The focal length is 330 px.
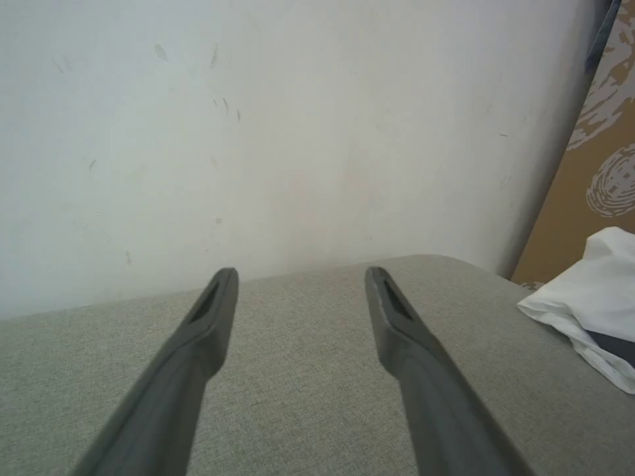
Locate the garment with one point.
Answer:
(633, 297)

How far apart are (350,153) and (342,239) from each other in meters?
0.17

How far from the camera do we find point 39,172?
14.20 inches

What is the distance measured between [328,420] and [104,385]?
0.506ft

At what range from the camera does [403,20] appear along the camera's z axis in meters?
0.53

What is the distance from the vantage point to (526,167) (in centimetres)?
88.2

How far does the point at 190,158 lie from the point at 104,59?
5.68 inches

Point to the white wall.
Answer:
(157, 131)

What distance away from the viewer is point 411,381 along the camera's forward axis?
0.239ft

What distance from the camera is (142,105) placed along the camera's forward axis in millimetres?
388

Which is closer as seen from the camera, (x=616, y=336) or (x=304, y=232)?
(x=616, y=336)

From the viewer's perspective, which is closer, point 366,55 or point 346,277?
point 346,277

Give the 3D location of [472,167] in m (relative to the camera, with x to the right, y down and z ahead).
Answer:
(0.363, -0.166, 0.764)

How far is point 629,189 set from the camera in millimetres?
737

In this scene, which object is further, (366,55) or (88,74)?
(366,55)

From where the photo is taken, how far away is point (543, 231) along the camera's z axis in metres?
0.91

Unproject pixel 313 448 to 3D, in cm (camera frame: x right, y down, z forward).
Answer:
(-0.3, 12.7, 19.9)

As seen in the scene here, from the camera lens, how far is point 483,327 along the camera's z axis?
14.20 inches

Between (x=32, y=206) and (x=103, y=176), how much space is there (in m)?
0.08
